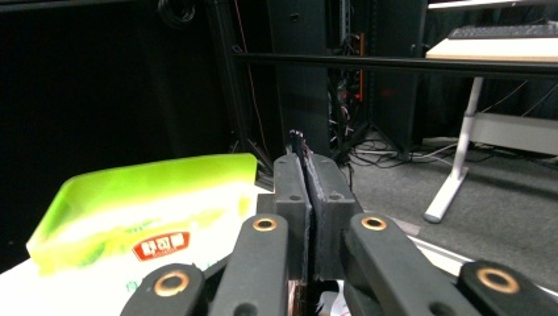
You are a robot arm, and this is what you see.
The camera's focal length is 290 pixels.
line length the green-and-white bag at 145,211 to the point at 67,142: 102.0cm.
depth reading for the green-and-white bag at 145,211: 20.6cm.
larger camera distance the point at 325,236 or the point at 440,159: The point at 440,159.
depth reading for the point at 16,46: 83.4cm.
